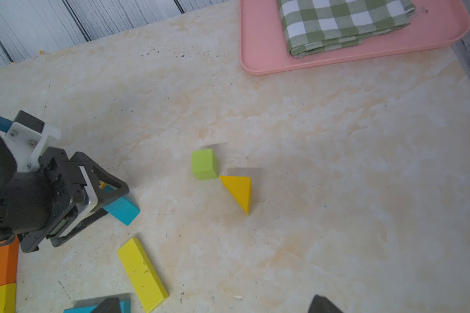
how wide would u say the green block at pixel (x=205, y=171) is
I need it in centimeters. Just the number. 3.2
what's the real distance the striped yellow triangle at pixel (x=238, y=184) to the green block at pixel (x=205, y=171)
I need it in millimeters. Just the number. 49
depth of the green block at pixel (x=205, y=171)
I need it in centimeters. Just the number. 27.2
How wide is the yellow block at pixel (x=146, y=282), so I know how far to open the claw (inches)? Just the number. 1.2
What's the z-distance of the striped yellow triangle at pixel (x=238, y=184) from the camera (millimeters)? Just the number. 249
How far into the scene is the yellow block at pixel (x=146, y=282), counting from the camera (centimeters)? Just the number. 25.4
